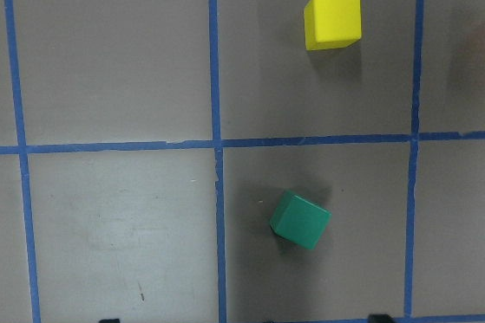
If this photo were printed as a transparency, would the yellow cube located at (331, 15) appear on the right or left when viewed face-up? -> right
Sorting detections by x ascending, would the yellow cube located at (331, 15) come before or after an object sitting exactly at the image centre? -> after
